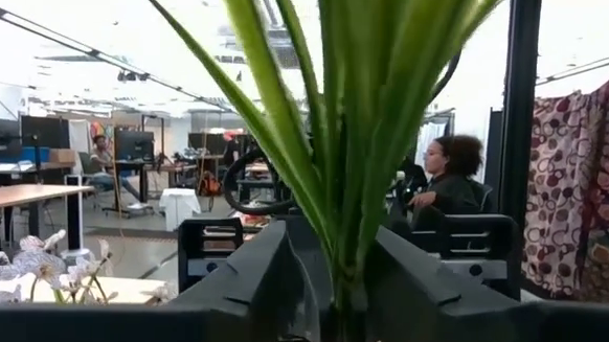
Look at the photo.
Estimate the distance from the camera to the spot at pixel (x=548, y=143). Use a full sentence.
Looking through the camera, the spot at pixel (x=548, y=143) is about 3.05 metres away.
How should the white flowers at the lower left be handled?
Gently, by the stems, without crushing the petals
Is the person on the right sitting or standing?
Sitting
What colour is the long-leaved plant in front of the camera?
Green
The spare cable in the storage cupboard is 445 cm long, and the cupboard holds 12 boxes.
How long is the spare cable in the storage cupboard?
445 cm
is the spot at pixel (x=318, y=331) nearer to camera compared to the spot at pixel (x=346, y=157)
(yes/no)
no
